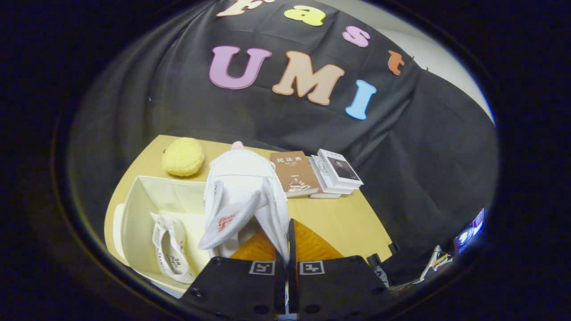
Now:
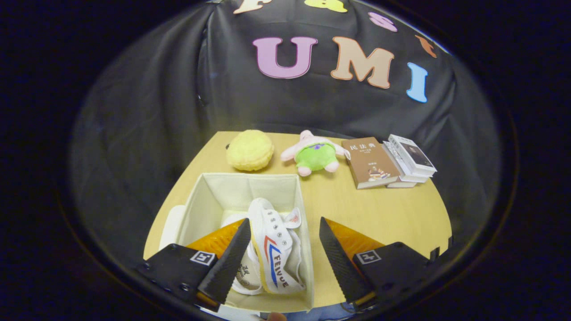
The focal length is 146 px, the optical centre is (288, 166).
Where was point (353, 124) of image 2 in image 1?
[286, 137]
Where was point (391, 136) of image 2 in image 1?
[319, 151]
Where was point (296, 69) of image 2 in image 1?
[242, 80]
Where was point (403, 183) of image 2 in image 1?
[326, 194]
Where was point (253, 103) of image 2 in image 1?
[196, 109]
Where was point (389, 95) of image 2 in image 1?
[326, 111]
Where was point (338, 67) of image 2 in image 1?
[282, 82]
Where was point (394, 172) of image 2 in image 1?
[315, 184]
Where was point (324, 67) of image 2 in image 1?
[269, 80]
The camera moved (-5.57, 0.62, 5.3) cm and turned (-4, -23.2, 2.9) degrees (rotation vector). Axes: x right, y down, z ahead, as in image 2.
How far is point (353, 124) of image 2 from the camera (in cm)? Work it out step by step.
In image 1: (286, 137)
Lens distortion: too large to triangulate
Estimated depth: about 81.6 cm
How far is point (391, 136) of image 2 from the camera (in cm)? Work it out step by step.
In image 1: (319, 151)
Lens distortion: too large to triangulate
Estimated depth: about 61.6 cm
